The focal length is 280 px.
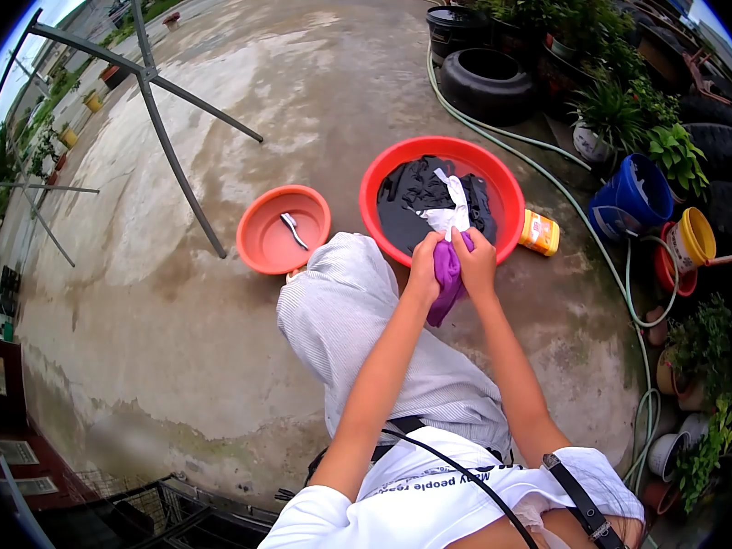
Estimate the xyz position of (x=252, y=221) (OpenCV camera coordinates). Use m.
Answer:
(-0.446, -0.209, 1.035)

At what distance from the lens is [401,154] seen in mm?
986

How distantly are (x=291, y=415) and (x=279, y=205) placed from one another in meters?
0.807

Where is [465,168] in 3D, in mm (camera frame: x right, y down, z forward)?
(399, -428, 1029)

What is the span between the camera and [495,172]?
36.36 inches

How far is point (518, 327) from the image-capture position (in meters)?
0.897

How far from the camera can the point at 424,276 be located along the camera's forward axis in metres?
0.402

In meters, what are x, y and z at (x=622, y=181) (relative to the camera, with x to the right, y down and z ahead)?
(1.000, -0.358, 0.703)

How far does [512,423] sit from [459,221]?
754mm

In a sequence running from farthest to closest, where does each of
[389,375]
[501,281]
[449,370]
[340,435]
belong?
[501,281], [449,370], [389,375], [340,435]

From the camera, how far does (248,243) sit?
1.014 metres

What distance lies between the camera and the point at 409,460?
1.173 ft

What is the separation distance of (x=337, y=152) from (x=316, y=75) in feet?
2.686

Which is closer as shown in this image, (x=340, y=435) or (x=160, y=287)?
(x=340, y=435)

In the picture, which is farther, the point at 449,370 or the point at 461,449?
the point at 449,370

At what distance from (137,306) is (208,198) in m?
0.702

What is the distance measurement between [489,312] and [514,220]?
2.075 ft

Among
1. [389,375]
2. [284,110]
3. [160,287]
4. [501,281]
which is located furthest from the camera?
[284,110]

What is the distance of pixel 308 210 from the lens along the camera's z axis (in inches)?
42.22

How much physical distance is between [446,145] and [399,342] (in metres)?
0.903

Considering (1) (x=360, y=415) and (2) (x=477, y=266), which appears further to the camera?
(2) (x=477, y=266)

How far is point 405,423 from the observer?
1.309ft

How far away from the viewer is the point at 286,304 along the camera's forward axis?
403 mm
